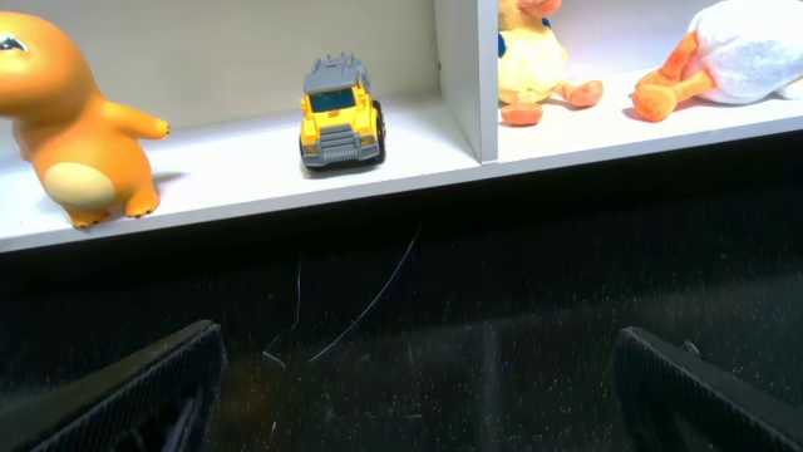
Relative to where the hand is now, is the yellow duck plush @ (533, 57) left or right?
The answer is right.

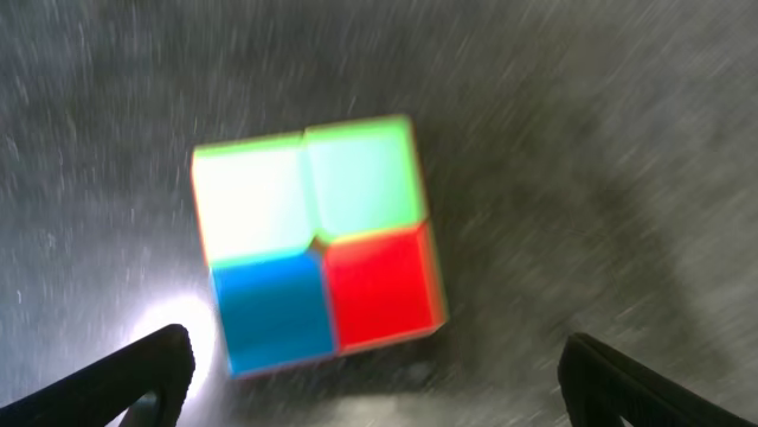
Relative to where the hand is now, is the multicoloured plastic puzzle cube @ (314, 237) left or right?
The answer is left.

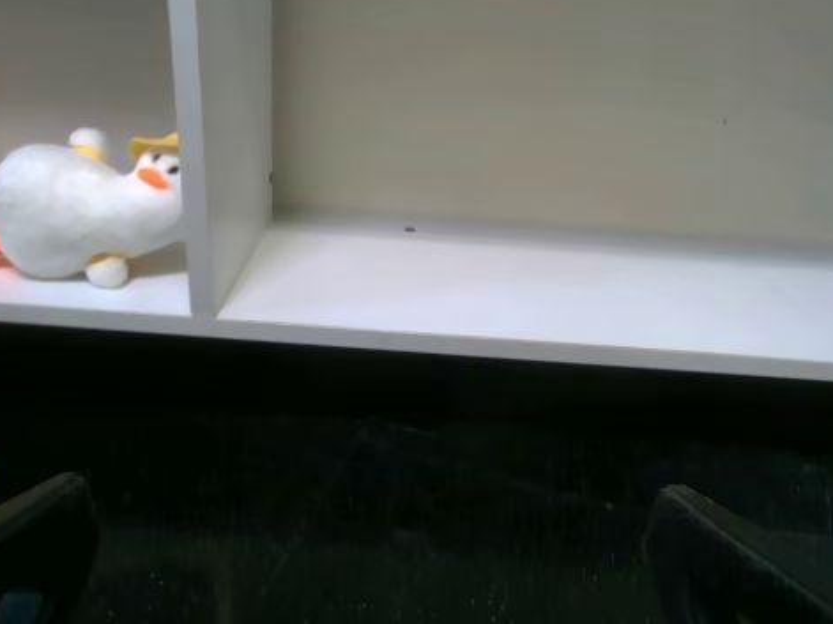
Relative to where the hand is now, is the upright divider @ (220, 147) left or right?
The answer is left.

